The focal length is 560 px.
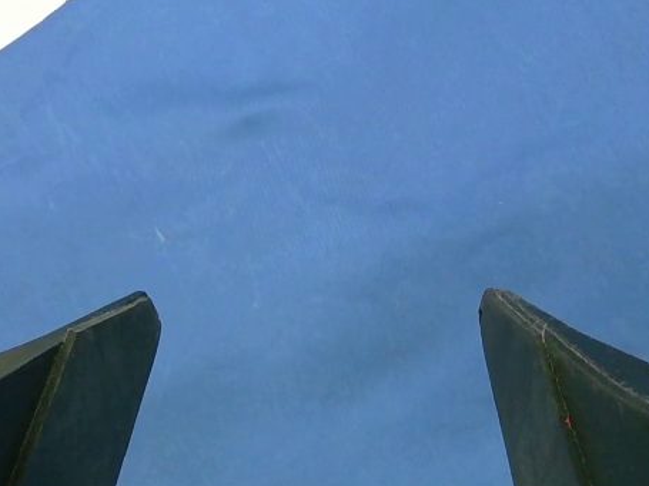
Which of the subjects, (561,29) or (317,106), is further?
(317,106)

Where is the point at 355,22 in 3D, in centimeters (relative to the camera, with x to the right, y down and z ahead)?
(1.6, -11.3, 28.2)

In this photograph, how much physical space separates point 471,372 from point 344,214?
0.10m

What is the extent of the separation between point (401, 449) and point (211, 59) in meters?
0.22

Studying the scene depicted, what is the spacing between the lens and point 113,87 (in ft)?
1.05

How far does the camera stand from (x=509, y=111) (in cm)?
25.8

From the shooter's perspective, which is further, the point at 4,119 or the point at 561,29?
the point at 4,119

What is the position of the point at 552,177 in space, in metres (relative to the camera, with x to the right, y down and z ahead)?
(0.104, -0.030, 0.251)

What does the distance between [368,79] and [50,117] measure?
19.2 cm

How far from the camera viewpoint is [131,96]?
1.042ft

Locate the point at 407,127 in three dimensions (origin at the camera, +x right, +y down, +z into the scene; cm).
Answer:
(4.1, -5.6, 27.2)

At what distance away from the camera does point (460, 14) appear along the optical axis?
26.7cm

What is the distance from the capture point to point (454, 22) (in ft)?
0.88

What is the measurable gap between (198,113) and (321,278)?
11.3 centimetres

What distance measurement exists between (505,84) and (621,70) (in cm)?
5.1

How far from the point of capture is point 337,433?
0.27m

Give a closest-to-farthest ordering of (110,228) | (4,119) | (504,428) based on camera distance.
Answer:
(504,428) < (110,228) < (4,119)

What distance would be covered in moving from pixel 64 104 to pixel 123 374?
25.5 centimetres

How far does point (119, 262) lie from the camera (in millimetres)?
314

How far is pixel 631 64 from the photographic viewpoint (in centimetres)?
24.3

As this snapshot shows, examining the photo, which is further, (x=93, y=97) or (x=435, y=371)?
(x=93, y=97)

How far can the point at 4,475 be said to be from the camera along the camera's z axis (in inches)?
3.30

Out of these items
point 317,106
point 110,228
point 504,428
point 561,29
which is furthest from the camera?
point 110,228
